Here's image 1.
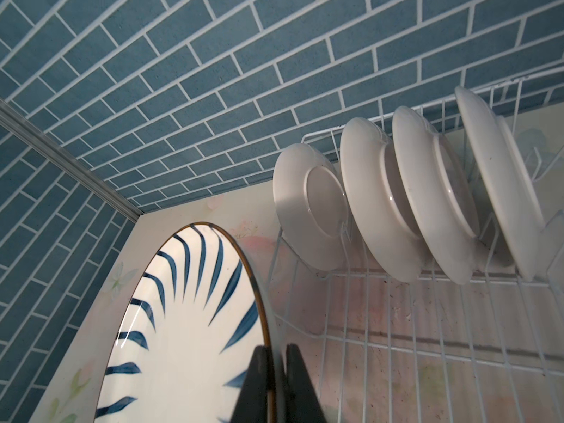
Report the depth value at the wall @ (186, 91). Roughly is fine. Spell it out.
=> Forty-eight centimetres.
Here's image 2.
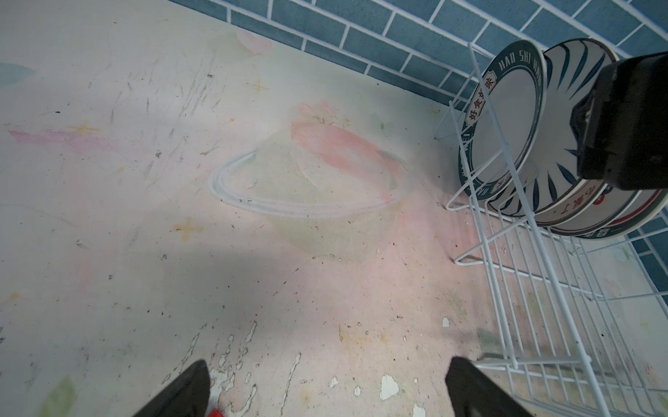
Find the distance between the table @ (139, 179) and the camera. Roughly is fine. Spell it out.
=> Twenty-three centimetres.
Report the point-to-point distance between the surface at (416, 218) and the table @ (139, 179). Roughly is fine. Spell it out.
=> Thirty-two centimetres.
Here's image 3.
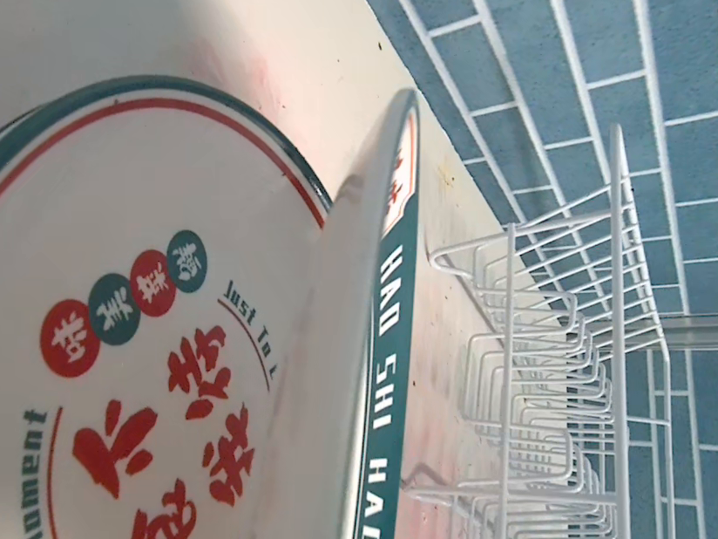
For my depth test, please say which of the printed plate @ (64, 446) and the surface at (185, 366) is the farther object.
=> The surface at (185, 366).
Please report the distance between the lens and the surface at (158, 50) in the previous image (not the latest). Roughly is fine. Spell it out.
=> Thirty-two centimetres.
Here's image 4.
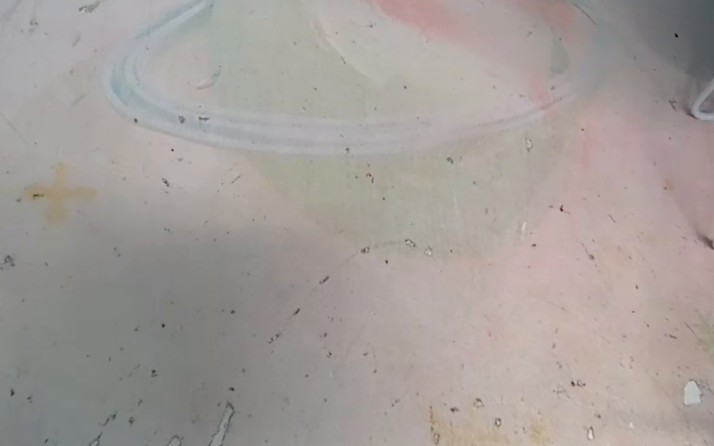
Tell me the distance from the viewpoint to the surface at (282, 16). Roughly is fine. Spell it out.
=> Thirty centimetres.
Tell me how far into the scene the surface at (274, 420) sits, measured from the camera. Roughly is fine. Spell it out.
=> Twenty-three centimetres.
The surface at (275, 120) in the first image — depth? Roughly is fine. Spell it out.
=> Fifty-one centimetres.
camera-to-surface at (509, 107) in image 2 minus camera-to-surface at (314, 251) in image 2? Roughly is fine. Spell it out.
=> Six centimetres.
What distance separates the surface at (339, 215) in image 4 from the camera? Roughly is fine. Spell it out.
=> Twenty-seven centimetres.
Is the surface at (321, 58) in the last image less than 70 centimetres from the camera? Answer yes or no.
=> Yes.
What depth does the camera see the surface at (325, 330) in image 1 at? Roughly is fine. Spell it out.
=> Thirty-two centimetres.
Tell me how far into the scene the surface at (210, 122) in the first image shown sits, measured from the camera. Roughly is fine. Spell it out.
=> Fifty-two centimetres.
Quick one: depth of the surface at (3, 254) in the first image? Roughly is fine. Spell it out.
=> Fifty-one centimetres.
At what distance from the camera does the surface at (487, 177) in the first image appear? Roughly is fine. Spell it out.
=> Nineteen centimetres.
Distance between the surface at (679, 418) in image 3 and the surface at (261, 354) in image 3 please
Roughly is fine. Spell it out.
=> Seventy-five centimetres.
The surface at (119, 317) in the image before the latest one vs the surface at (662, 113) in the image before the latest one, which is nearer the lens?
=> The surface at (119, 317) in the image before the latest one.
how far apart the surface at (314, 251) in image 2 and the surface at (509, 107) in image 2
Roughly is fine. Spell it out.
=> Thirty centimetres.
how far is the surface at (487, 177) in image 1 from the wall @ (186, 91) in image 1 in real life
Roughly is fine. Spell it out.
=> Fifty centimetres.
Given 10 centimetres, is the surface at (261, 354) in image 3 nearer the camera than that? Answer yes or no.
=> No.
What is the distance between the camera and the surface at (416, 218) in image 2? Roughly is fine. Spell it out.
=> Thirty-four centimetres.
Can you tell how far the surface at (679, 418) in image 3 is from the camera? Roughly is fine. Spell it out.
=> Eighty-two centimetres.
